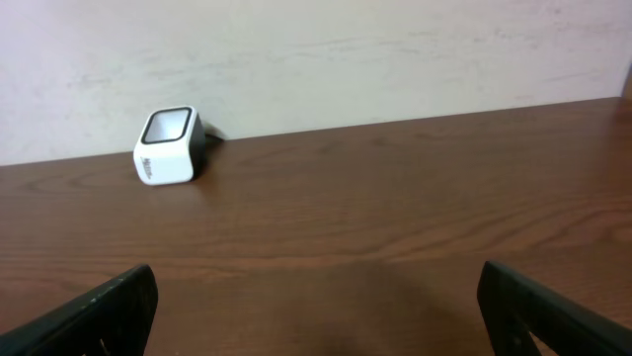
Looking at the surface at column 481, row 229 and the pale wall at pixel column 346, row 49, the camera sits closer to the surface at column 481, row 229.
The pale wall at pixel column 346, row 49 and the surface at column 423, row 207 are 30 cm apart.
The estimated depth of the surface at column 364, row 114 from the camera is 59 cm.
